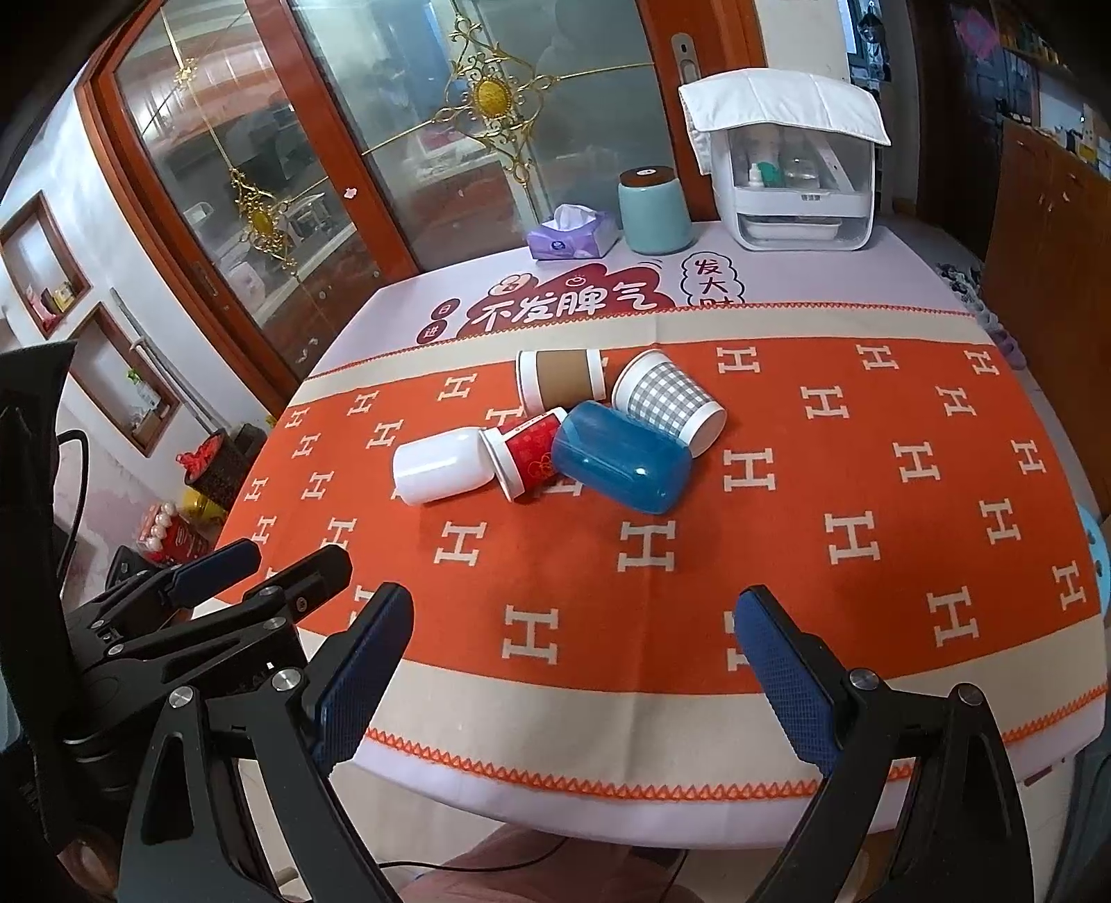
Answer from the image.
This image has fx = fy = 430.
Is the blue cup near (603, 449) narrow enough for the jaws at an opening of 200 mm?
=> Yes.
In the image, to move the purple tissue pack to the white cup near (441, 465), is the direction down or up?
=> down
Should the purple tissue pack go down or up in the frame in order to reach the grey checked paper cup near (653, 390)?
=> down
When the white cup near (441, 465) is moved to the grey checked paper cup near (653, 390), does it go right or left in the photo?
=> right
